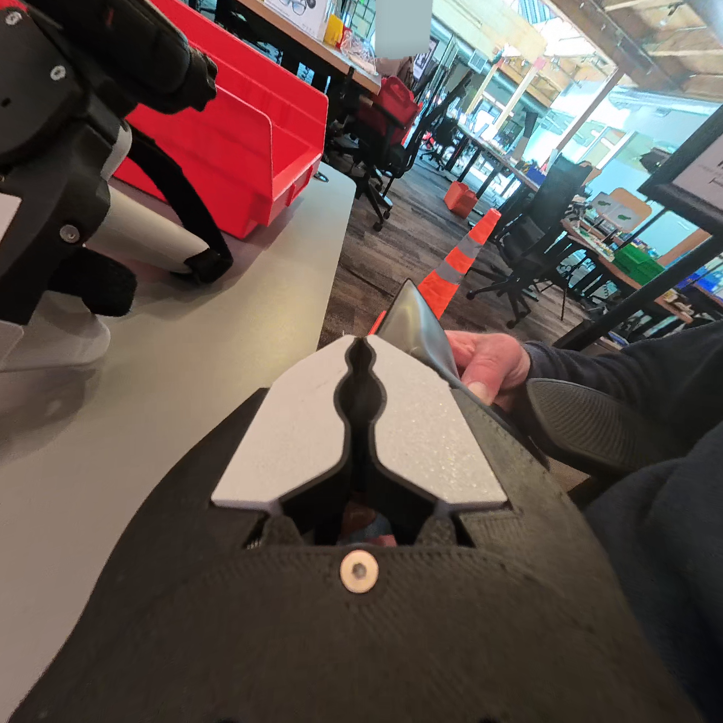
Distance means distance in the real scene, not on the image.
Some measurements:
how far between the point at 89,171 and the point at 472,245
Answer: 1219 mm
How much more distant than the point at 272,244 is the point at 472,245?
Answer: 847 mm
how much farther is the point at 632,573 compared to the point at 89,171
Answer: 50 mm
